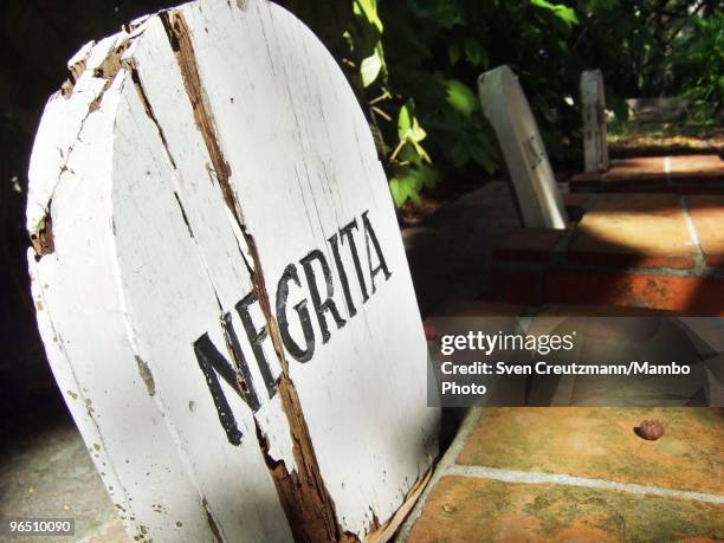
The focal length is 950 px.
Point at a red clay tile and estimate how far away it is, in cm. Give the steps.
Location: (633, 233)
Edges: (574, 233), (689, 232)
Span in pixels = sqrt((689 - 574)**2 + (233 - 232)**2) = 115 px
Real span ~ 26.2 cm
Depth = focal length * real span / span in pixels = 950 * 26.2 / 115 = 216.4 cm
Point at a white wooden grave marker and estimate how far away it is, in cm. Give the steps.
Location: (522, 149)
Edges: (493, 69), (550, 227)
Span in pixels = sqrt((550 - 493)**2 + (227 - 69)**2) = 168 px
Real span ~ 42.8 cm
Depth = focal length * real span / span in pixels = 950 * 42.8 / 168 = 242.0 cm
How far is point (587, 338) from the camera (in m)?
1.894
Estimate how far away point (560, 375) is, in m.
1.815
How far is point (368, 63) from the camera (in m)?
2.436
